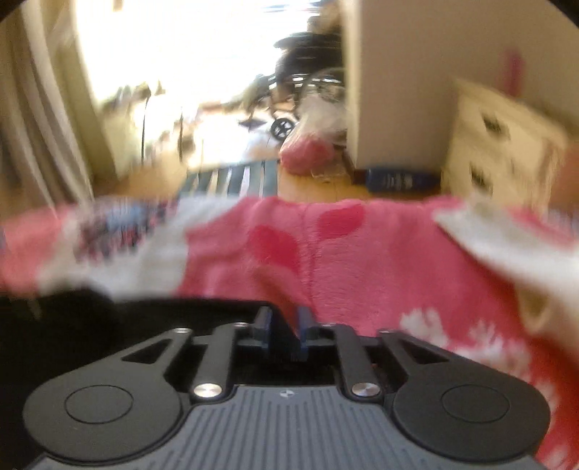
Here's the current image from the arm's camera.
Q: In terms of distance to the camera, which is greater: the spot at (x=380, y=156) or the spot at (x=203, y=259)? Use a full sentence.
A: Out of the spot at (x=380, y=156) and the spot at (x=203, y=259), the one further from the camera is the spot at (x=380, y=156).
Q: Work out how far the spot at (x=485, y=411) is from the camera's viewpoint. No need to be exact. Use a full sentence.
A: From the viewpoint of this photo, the spot at (x=485, y=411) is 4cm away.
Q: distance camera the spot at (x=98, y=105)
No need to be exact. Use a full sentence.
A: The spot at (x=98, y=105) is at a depth of 118cm.
